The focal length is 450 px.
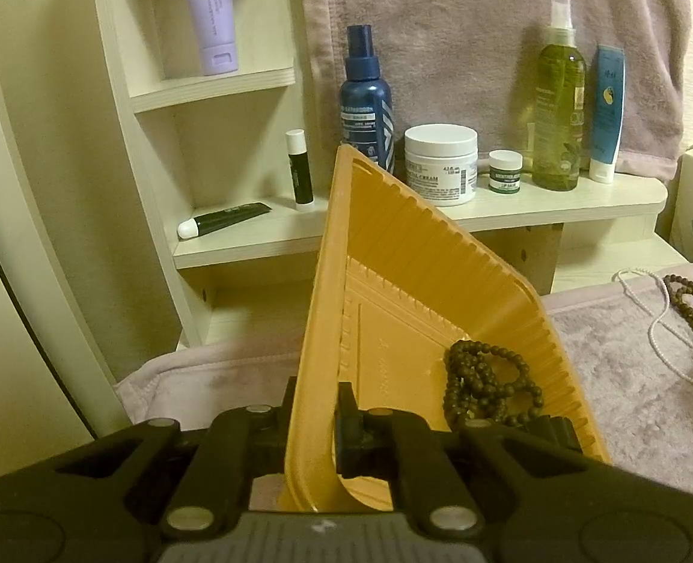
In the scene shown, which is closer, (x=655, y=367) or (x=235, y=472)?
(x=235, y=472)

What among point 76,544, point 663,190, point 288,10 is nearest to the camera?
point 76,544

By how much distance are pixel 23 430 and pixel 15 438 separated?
18mm

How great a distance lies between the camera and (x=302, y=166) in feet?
1.20

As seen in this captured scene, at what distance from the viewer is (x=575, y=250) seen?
484mm

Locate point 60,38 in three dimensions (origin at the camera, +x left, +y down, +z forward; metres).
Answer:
(0.268, -0.232, 0.313)

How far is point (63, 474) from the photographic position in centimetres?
6.2

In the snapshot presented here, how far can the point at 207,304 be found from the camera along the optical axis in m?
0.42

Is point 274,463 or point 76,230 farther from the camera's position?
point 76,230

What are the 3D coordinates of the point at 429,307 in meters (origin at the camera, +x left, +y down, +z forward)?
(-0.068, 0.021, 0.360)

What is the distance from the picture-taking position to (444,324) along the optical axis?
0.36m

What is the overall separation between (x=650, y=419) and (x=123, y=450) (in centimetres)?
34.8

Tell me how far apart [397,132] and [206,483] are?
36.1 centimetres

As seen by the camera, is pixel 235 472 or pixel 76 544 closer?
pixel 76 544

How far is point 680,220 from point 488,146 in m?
0.35

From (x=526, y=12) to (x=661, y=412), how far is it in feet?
1.18

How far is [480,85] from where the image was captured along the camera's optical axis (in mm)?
368

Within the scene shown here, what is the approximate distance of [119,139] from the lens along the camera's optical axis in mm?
381

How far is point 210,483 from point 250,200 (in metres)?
0.38

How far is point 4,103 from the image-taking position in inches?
11.87

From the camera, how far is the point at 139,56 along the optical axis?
0.28 metres

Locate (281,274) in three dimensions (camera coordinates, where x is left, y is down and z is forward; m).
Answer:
(0.067, -0.007, 0.457)

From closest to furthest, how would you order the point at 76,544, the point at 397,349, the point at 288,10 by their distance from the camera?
the point at 76,544 → the point at 397,349 → the point at 288,10
